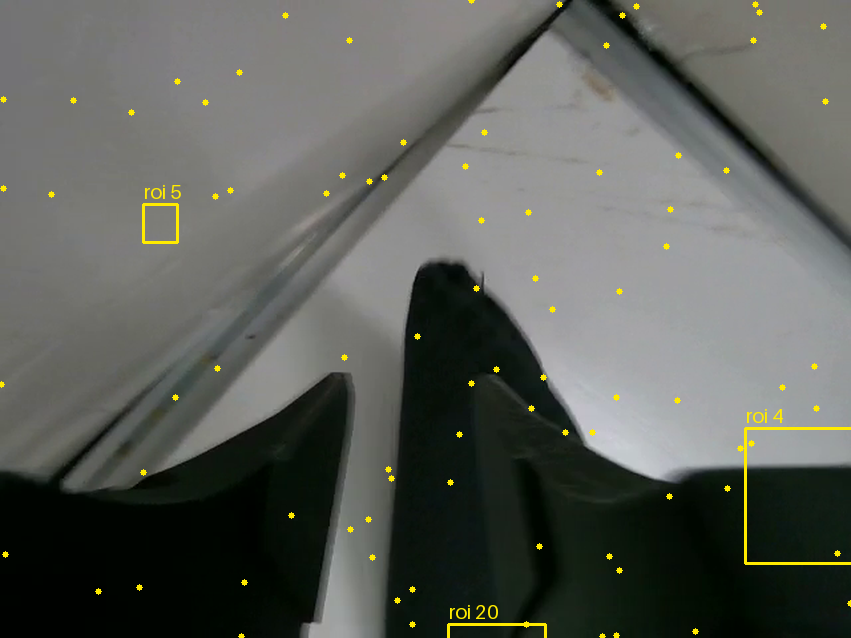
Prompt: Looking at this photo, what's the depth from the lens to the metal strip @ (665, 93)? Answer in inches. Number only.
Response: 16.2

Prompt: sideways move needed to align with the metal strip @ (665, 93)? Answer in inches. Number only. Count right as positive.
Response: 7.7

